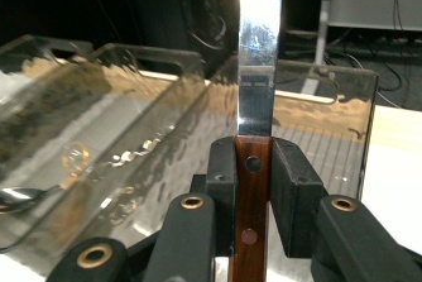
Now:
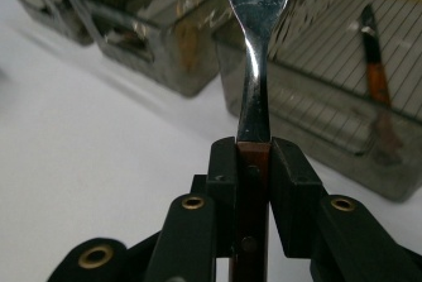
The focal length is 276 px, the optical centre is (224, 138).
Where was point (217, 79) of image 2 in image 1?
hidden
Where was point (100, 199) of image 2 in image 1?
out of view
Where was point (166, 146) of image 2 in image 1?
out of view
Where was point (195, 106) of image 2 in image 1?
out of view
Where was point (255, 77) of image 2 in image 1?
moved
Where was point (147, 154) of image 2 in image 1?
out of view
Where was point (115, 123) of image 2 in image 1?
out of view
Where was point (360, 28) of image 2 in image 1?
hidden
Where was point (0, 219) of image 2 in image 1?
out of view
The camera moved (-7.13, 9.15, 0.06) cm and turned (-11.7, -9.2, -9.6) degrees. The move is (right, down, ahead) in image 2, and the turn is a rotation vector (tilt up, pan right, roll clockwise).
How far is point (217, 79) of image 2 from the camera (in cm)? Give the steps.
Same point in image 1: hidden, so can't triangulate
Depth by eye ≈ 27.2 cm
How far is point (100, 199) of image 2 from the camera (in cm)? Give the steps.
Same point in image 1: out of view, so can't triangulate
Depth by eye ≈ 21.4 cm
